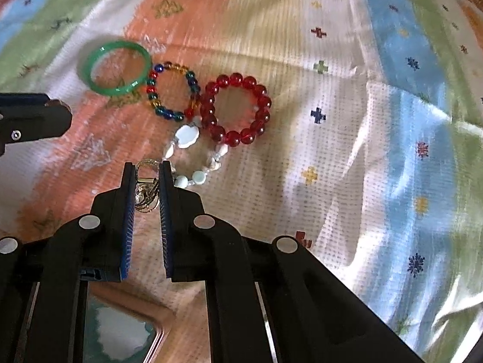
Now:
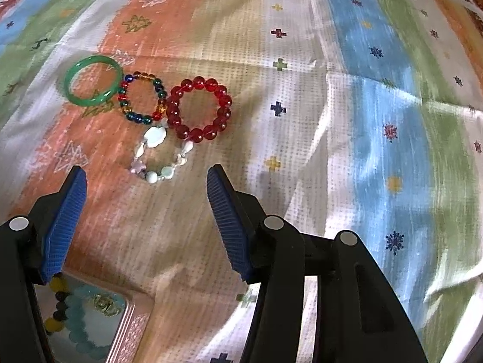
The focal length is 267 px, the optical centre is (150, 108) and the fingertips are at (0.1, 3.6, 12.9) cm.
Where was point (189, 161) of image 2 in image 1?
[223, 166]
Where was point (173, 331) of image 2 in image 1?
[193, 348]
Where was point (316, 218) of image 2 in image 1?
[349, 237]
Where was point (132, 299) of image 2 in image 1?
[152, 313]
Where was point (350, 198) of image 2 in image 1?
[382, 218]
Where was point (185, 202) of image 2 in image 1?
[216, 211]
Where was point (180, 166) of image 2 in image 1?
[213, 172]
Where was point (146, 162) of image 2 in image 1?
[175, 164]
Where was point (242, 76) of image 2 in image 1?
[282, 76]
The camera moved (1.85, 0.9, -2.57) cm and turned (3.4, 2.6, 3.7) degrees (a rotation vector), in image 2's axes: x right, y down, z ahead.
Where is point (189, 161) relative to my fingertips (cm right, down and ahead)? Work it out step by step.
Same point in image 1: (223, 166)
Lens distortion: too large to triangulate
Estimated depth ≈ 23.3 cm
Right of the camera = (x − centre x) × depth / focal length = (189 − 150) × 23.3 / 267 = 3.4 cm
Down from the camera = (y − centre y) × depth / focal length = (161 − 108) × 23.3 / 267 = 4.6 cm
Offset = (right, down, depth) − fingertips = (3.4, 4.6, 23.3) − (0.1, 3.6, 12.9) = (3.3, 1.0, 10.4) cm
Between the fingers? no
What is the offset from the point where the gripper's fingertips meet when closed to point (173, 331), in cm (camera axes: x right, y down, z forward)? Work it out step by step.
Same point in image 1: (193, 348)
Lens distortion: too large to triangulate
Estimated depth ≈ 14.4 cm
Right of the camera ≈ 1.7 cm
Down from the camera ≈ 16.3 cm
Offset = (right, down, depth) − fingertips = (1.7, 16.3, 14.4) − (0.1, 3.6, 12.9) = (1.6, 12.7, 1.5) cm
Between the fingers? no
